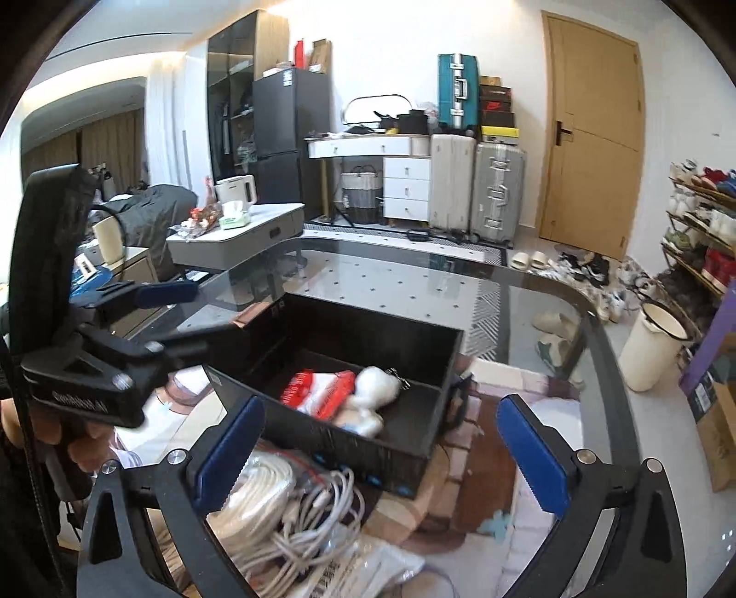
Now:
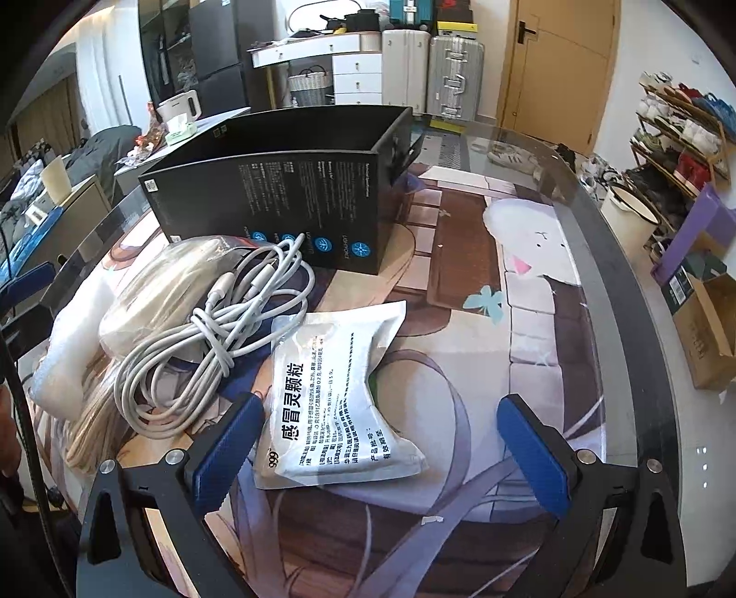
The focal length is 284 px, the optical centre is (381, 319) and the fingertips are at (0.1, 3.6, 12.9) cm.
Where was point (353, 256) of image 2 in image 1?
[397, 492]
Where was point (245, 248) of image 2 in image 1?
[309, 478]
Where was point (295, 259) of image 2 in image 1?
[352, 498]
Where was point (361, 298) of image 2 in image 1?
[399, 525]
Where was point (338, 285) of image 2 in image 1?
[382, 509]
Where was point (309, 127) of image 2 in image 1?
[368, 337]
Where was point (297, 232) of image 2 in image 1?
[353, 469]
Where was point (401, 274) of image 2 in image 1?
[433, 502]
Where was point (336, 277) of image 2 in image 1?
[380, 498]
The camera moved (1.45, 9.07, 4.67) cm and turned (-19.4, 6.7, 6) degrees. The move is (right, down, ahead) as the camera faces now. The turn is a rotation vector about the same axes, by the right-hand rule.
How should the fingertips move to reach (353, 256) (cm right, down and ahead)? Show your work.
Match in image 1: (397, 492)
Lens distortion: too large to triangulate
Estimated depth: about 15.5 cm
Right of the camera = (x - centre x) * depth / focal length = (353 - 381) * 15.5 / 284 = -1.5 cm
Down from the camera = (y - centre y) * depth / focal length = (256 - 319) * 15.5 / 284 = -3.4 cm
Offset = (right, down, depth) - fingertips = (-1.5, -3.4, 15.5) - (0.1, 3.6, 12.9) = (-1.6, -7.0, 2.6) cm
Is that point where the fingertips would close? no
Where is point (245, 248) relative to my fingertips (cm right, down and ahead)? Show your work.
Match in image 1: (309, 478)
Lens distortion: too large to triangulate
Estimated depth: about 13.7 cm
Right of the camera: about -7.4 cm
Down from the camera: about -3.8 cm
Offset = (right, down, depth) - fingertips = (-7.4, -3.8, 13.7) - (0.1, 3.6, 12.9) = (-7.5, -7.4, 0.8) cm
Is that point where the fingertips would close? no
